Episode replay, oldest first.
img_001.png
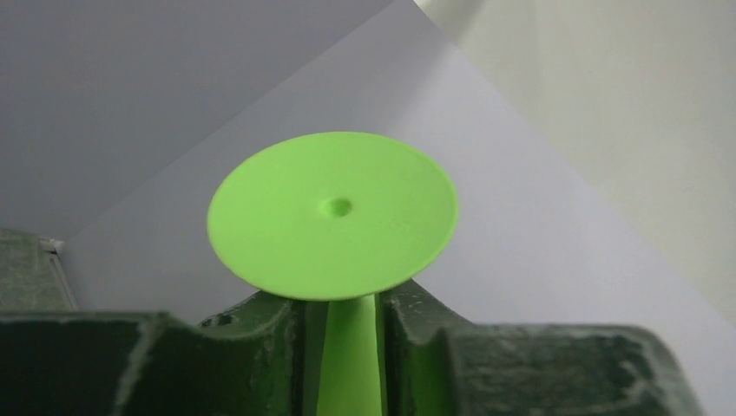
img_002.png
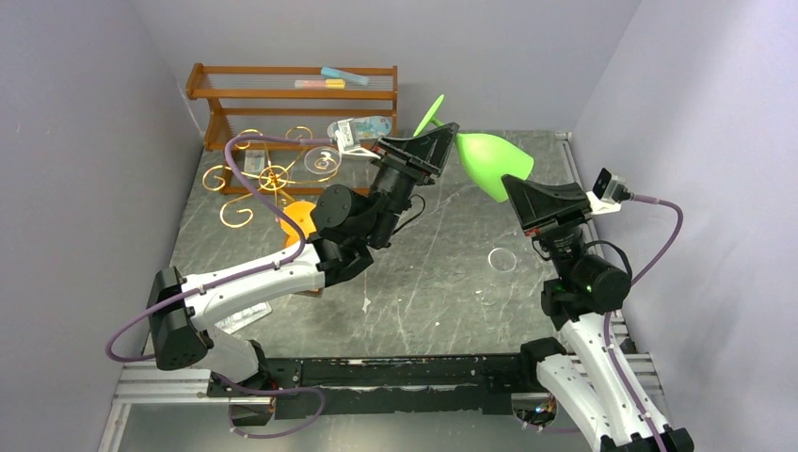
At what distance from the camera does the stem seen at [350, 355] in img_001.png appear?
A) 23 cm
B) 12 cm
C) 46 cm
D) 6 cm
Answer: B)
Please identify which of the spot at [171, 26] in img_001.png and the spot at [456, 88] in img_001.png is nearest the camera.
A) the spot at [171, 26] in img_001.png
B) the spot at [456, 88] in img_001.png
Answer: A)
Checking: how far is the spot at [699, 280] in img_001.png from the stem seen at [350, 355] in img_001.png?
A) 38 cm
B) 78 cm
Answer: B)
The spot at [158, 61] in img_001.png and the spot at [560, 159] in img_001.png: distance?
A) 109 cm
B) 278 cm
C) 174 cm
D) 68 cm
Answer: D)
